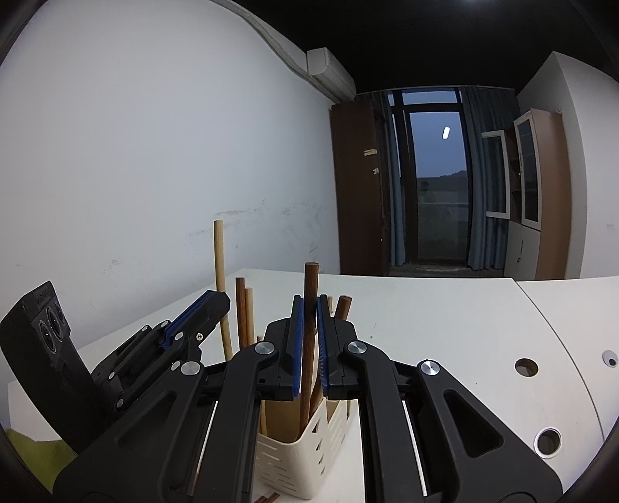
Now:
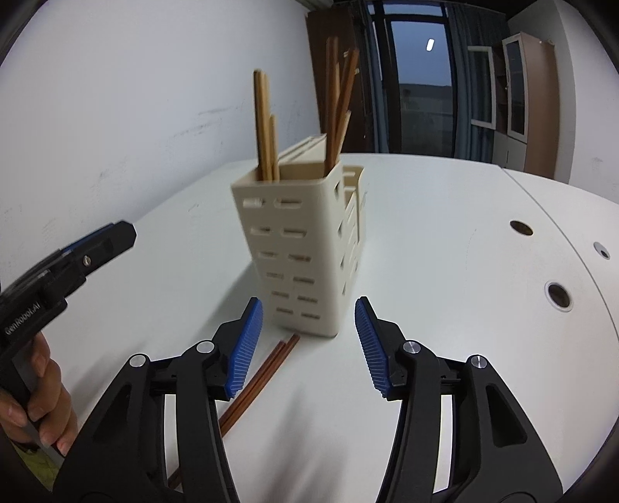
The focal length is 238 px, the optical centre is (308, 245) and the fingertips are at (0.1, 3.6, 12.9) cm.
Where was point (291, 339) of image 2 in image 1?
[272, 495]
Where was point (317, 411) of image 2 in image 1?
out of view
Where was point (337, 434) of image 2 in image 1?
out of view
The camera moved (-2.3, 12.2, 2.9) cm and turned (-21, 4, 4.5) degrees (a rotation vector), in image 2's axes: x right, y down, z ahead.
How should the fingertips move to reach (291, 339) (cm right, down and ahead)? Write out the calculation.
Same point in image 1: (272, 495)
Lens distortion: too large to triangulate
Estimated depth ≈ 21.1 cm
Right of the camera ≈ -1.6 cm
Down from the camera ≈ 8.9 cm
From the fingertips = (right, down, depth) - fingertips = (-1.6, 8.9, 21.1) - (0.1, 3.6, 12.9) = (-1.7, 5.3, 8.2) cm
Between the fingers? no
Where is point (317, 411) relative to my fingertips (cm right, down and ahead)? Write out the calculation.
Same point in image 1: out of view, so can't triangulate
Estimated depth ≈ 15.5 cm
Right of the camera ≈ 0.7 cm
Down from the camera ≈ 13.1 cm
From the fingertips = (right, down, depth) - fingertips = (0.7, 13.1, 15.5) - (0.1, 3.6, 12.9) = (0.6, 9.5, 2.6) cm
Between the fingers? no
